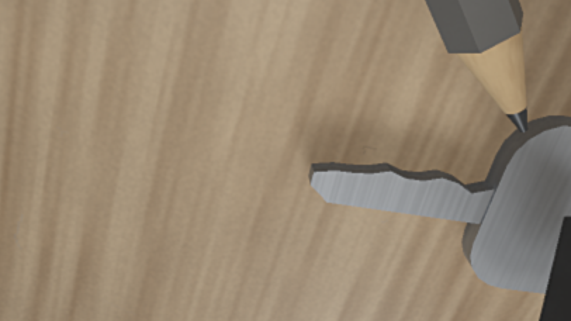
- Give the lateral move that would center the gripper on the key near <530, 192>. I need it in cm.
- Right by 4.1 centimetres.
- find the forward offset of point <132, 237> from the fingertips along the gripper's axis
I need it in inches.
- 0.3 inches.
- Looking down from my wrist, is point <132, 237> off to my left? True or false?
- True.
